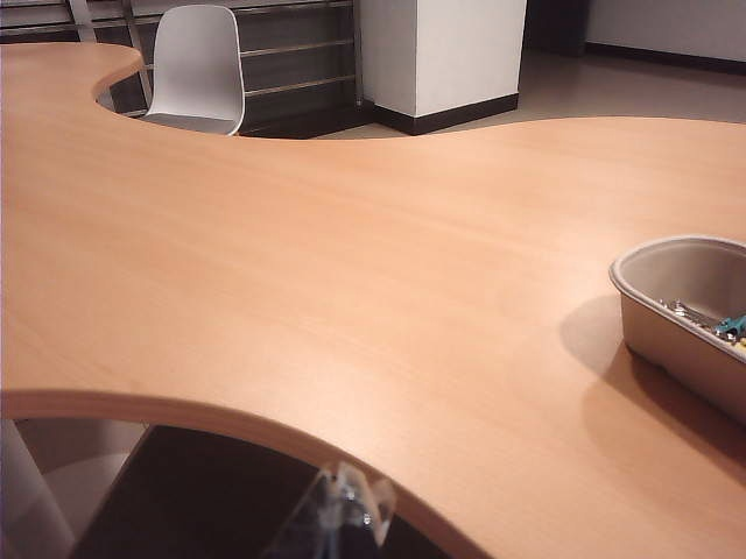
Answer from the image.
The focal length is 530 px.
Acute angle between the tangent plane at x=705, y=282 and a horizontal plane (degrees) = 72
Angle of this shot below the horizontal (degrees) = 32
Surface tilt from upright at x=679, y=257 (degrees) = 21
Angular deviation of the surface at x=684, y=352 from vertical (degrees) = 17
